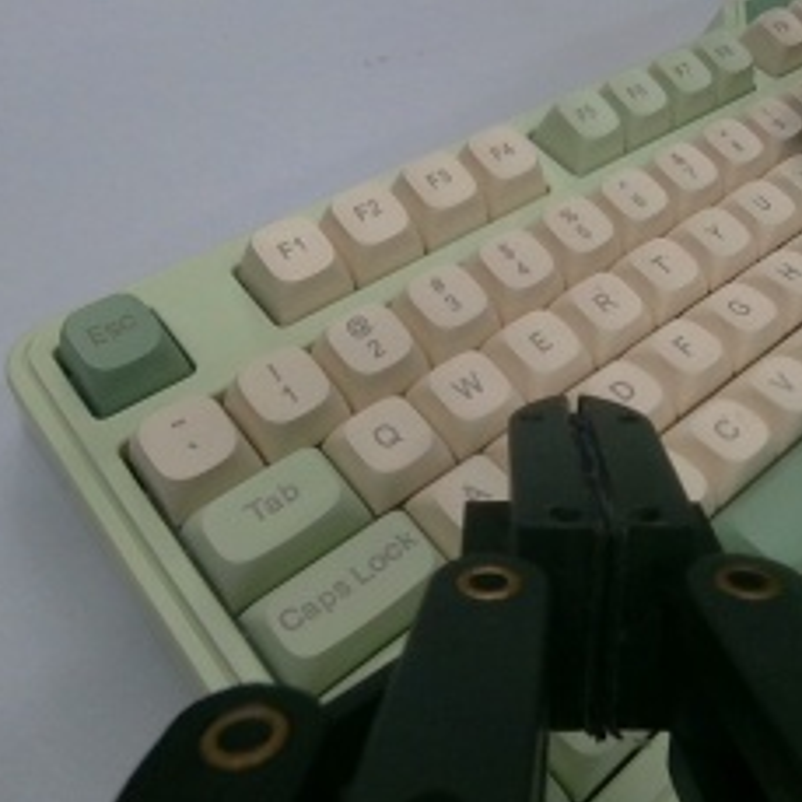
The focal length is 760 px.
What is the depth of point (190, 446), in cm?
12.9
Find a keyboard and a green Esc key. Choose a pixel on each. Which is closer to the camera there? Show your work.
Keyboard: pixel (632, 250), depth ≈ 17.8 cm
Green Esc key: pixel (120, 355), depth ≈ 13.6 cm
Compare the depths: 13.6 < 17.8
Closer to the camera: green Esc key
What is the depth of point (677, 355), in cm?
15.6
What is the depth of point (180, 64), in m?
0.260
